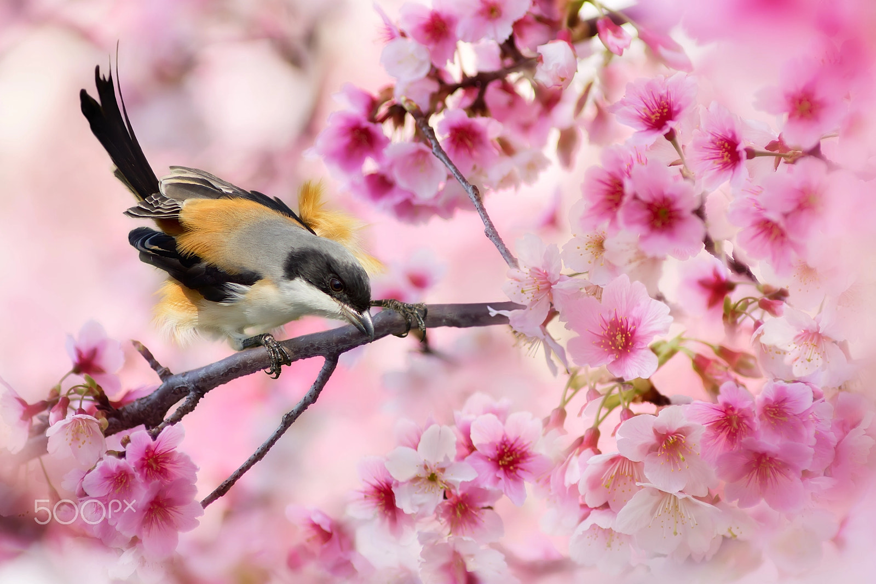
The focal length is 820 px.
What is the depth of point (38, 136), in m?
0.399
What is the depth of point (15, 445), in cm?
36.4
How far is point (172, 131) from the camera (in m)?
0.424
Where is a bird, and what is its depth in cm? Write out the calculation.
Location: (237, 247)
Edge pixels: (80, 103), (424, 331)
Size in pixels = √((424 − 80)² + (331 − 103)²) = 413 px
Physical size ≈ 20.5 cm
Distance = focal length × physical size / size in pixels = 820 × 20.5 / 413 = 40.7 cm
